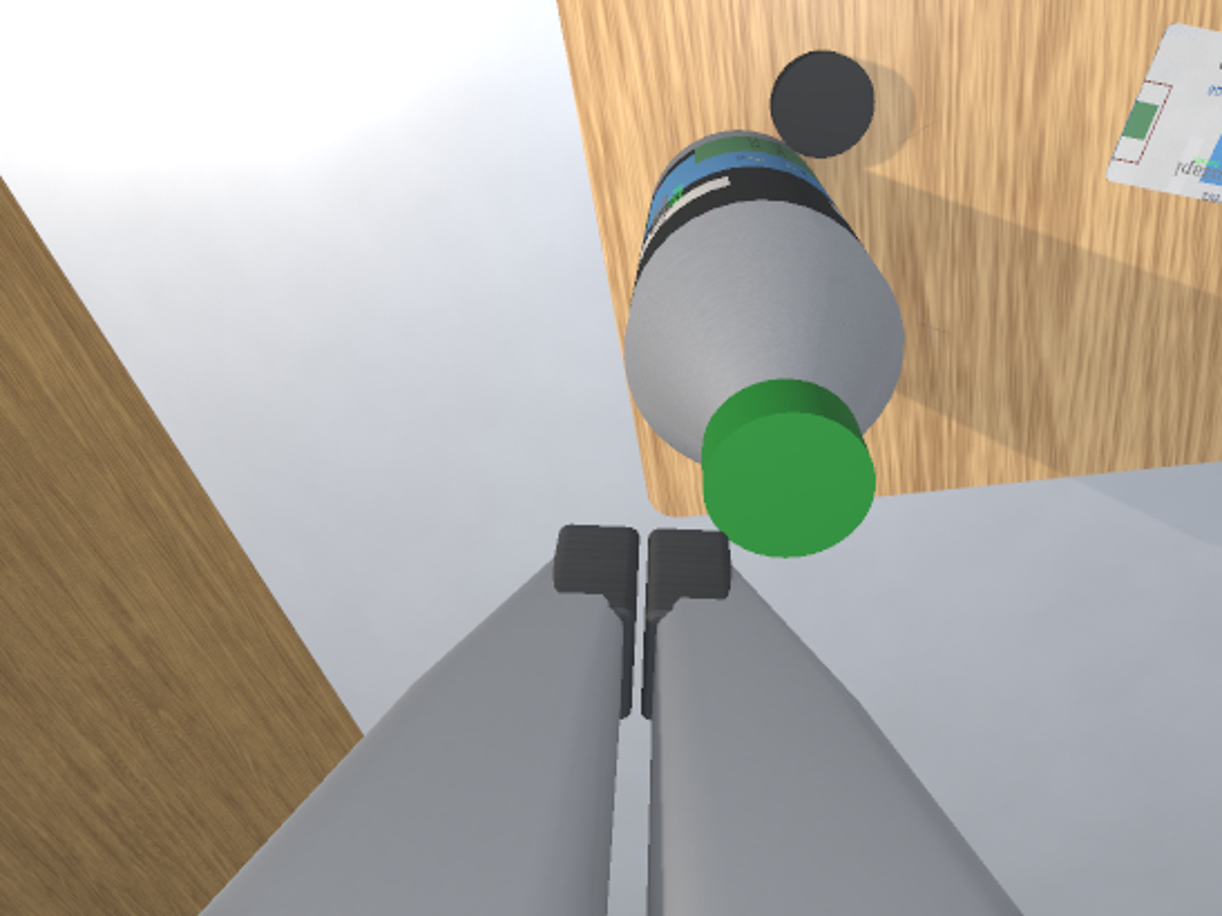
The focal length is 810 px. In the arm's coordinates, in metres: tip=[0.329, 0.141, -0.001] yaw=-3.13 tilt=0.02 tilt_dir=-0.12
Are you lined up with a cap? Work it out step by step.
Cap: at (823, 103)
Where the gripper would land: (662, 331)
Offset right in the picture ≈ 0.049 m
Offset up in the picture ≈ 0.035 m
Picture right, in the arm's axes = (cos(yaw), sin(yaw)) = (cos(-3.13), sin(-3.13)) = (-1.000, -0.012)
Picture up, in the arm's axes = (-sin(yaw), cos(yaw)) = (0.012, -1.000)
Move = offset right × picture right + offset up × picture up = 0.049 × (-1.000, -0.012) + 0.035 × (0.012, -1.000) = (-0.049, -0.036) m
Target = tip + move = (0.329, 0.141) + (-0.049, -0.036) = (0.280, 0.105) m
Length of the move = √((-0.049)² + (-0.036)²) = 0.061 m
Lined up (within 0.02 m)? 0.061 ≥ 0.02, so no
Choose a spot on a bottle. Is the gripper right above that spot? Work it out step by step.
Bottle: at (762, 331)
Where the gripper would land: (662, 331)
Offset right in the picture ≈ 0.020 m
Offset up in the picture ≈ 0.008 m
Picture right, in the arm's axes = (cos(yaw), sin(yaw)) = (cos(-3.13), sin(-3.13)) = (-1.000, -0.012)
Picture up, in the arm's axes = (-sin(yaw), cos(yaw)) = (0.012, -1.000)
Move = offset right × picture right + offset up × picture up = 0.020 × (-1.000, -0.012) + 0.008 × (0.012, -1.000) = (-0.020, -0.008) m
Target = tip + move = (0.329, 0.141) + (-0.020, -0.008) = (0.309, 0.133) m
Length of the move = √((-0.020)² + (-0.008)²) = 0.022 m
Lined up (within 0.02 m)? 0.022 ≥ 0.02, so no
